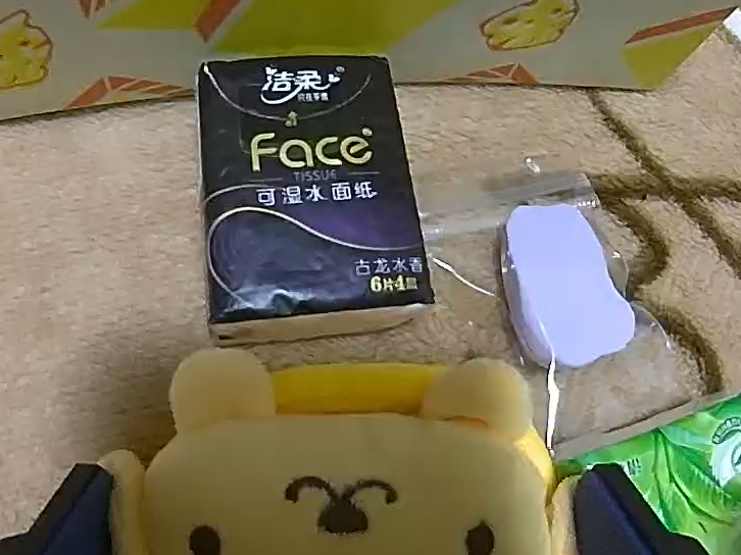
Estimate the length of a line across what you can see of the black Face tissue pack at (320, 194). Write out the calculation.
Physical size ≈ 4.6 cm
Endpoints: (201, 203), (413, 188)
Apparent size = √((413 − 201)² + (203 − 188)²) = 213 px
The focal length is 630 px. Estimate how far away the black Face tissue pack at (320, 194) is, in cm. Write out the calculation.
Depth = focal length × physical size ÷ apparent size = 630 × 4.6 ÷ 213 = 13.6 cm
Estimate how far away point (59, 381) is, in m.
0.132
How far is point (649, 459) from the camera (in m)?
0.122
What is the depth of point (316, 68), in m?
0.140
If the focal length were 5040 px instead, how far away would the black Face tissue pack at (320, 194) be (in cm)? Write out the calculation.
Depth = focal length × physical size ÷ apparent size = 5040 × 4.6 ÷ 213 = 108.8 cm
